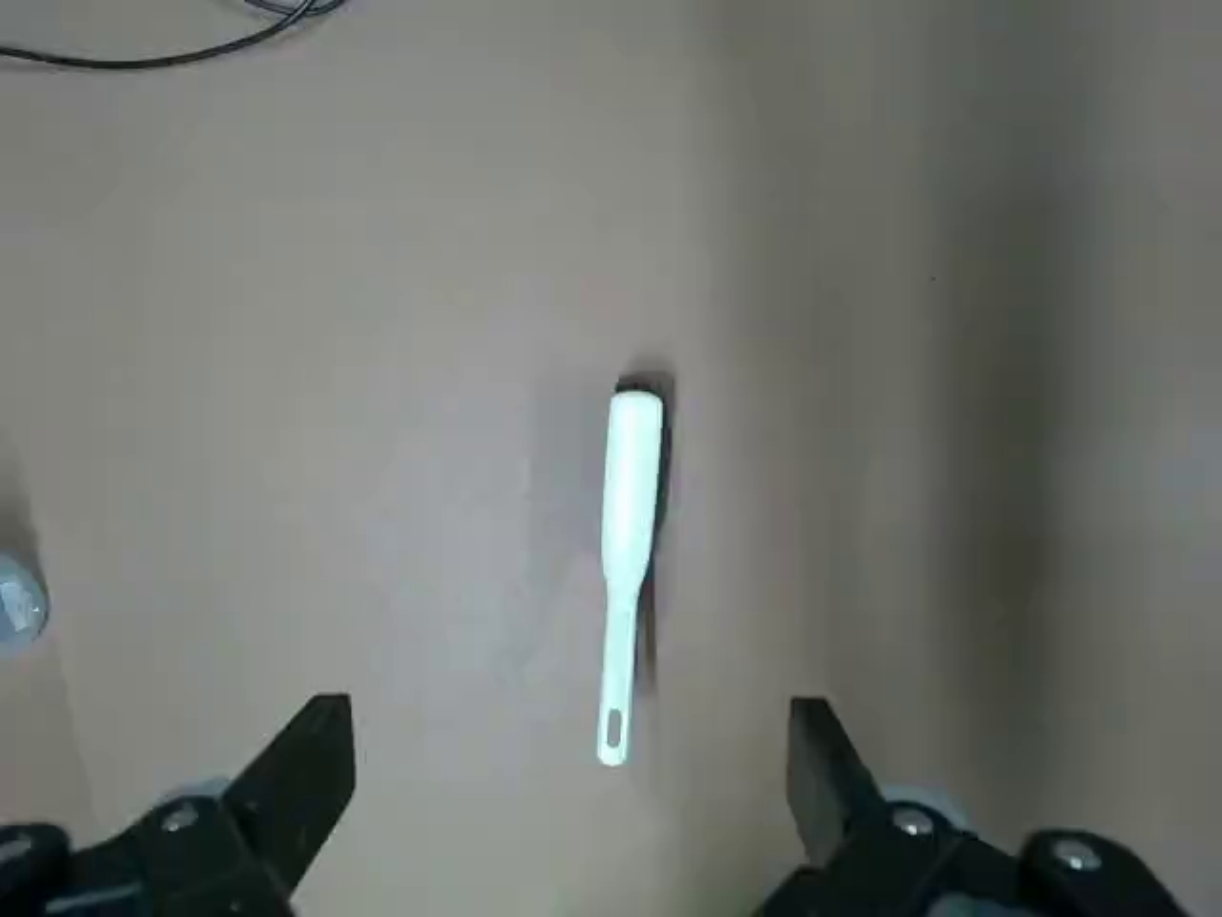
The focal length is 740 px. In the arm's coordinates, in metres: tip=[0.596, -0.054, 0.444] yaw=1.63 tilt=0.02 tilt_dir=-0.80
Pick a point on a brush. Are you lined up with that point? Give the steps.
Brush: pixel (625, 574)
Going straight down, the gripper lands at: (620, 462)
Gap right in the image ≈ 0.003 m
Gap up in the image ≈ -0.084 m
Image right, in the arm's axes = (cos(yaw), sin(yaw)) = (cos(1.63), sin(1.63)) = (-0.059, 0.998)
Image up, in the arm's axes = (-sin(yaw), cos(yaw)) = (-0.998, -0.059)
Move = gap right * image right + gap up * image up = 0.003 * (-0.059, 0.998) + (-0.084) * (-0.998, -0.059) = (0.084, 0.008) m
Target = tip + move = (0.596, -0.054) + (0.084, 0.008) = (0.680, -0.046) m
Distance to move = sqrt(0.084^2 + 0.008^2) = 0.084 m
Lined up (within 0.02 m)? 0.084 >= 0.02, so no
